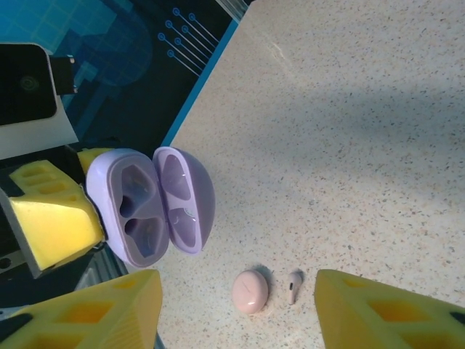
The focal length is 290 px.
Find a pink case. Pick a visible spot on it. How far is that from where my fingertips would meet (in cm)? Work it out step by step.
Where the fingertips would meet: at (237, 283), depth ≈ 9.3 cm
Pink case: at (251, 291), depth ≈ 32.6 cm
Ahead = object depth - fingertip depth = 32.6 - 9.3 = 23.3 cm
Right of the fingertips ≈ 1.9 cm
Down from the fingertips ≈ 9.6 cm
Distance = √(ahead² + right² + down²) = √(23.3² + 1.9² + 9.6²) = 25.3 cm
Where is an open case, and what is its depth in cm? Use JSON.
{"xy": [142, 207], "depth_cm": 11.1}
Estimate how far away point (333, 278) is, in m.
0.080
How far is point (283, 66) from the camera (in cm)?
50.6
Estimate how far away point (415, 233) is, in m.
0.251
